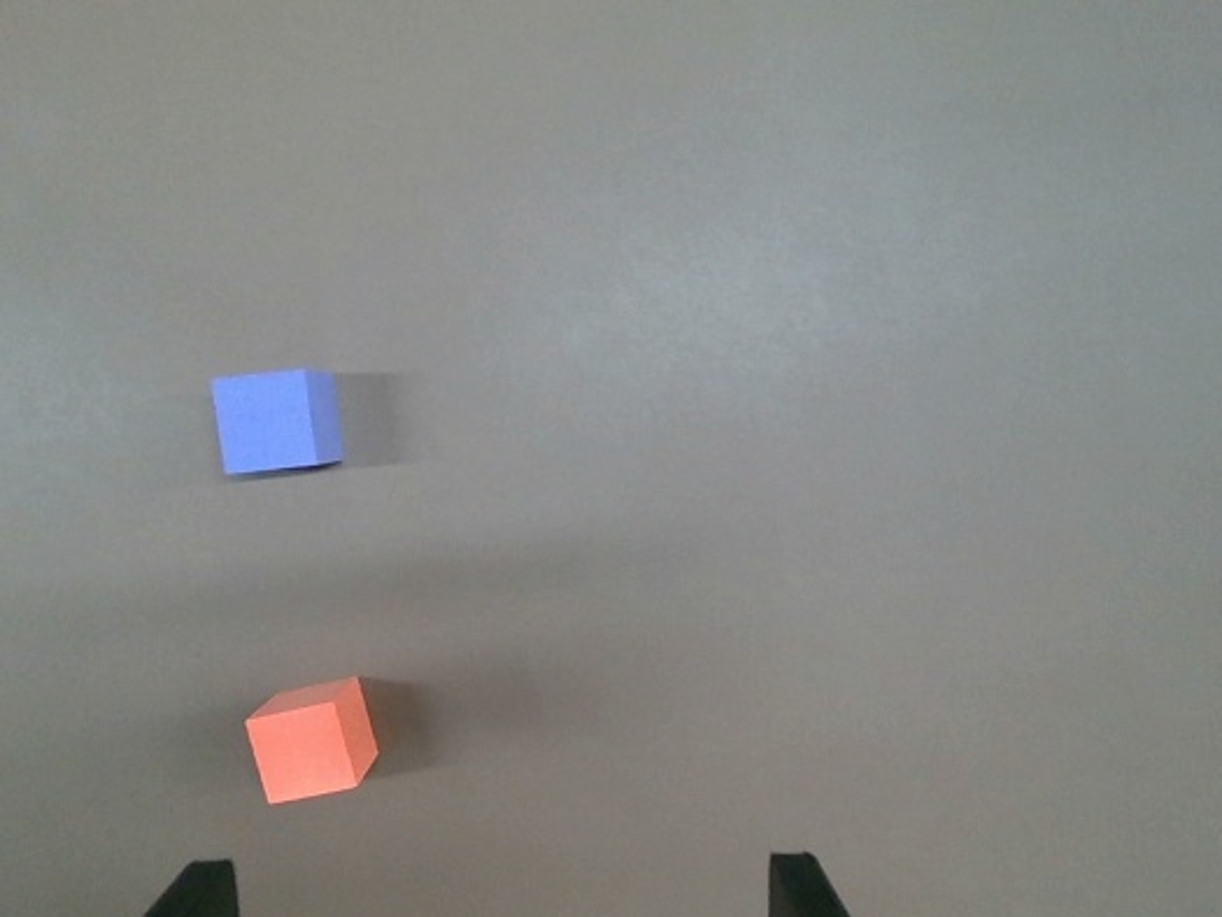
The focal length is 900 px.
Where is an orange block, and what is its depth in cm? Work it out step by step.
Pixel: (313, 738)
Endpoints: (254, 753), (370, 729)
Span in pixels = √((370 − 254)² + (753 − 729)²) = 118 px
True span ≈ 7.8 cm
Distance = focal length × true span / span in pixels = 900 × 7.8 / 118 = 59.5 cm
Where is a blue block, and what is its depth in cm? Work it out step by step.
Pixel: (275, 417)
Endpoints: (219, 428), (335, 413)
Span in pixels = √((335 − 219)² + (428 − 413)²) = 117 px
True span ≈ 7.2 cm
Distance = focal length × true span / span in pixels = 900 × 7.2 / 117 = 55.4 cm
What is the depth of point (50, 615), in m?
0.643
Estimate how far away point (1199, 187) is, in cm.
57.2
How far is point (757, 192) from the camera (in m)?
0.583
